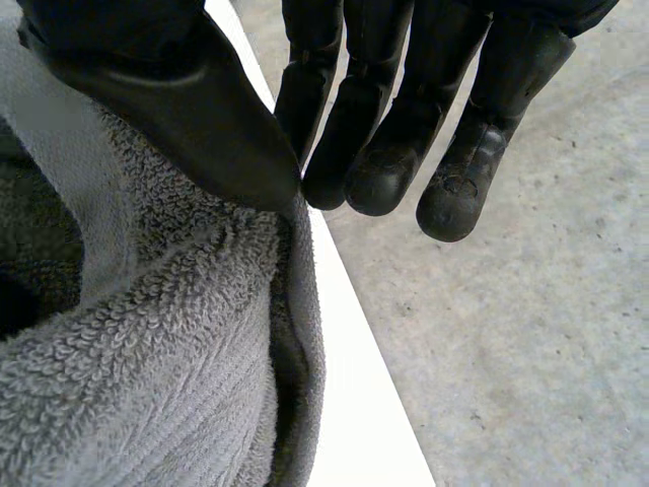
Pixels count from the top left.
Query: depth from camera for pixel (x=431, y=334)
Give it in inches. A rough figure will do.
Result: 27
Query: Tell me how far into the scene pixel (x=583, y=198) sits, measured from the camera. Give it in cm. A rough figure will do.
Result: 61
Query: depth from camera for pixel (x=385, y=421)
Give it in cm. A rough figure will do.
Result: 57
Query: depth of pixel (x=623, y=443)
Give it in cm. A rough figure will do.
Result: 57
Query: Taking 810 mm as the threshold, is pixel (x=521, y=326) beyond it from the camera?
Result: no
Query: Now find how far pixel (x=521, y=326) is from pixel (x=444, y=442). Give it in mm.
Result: 230
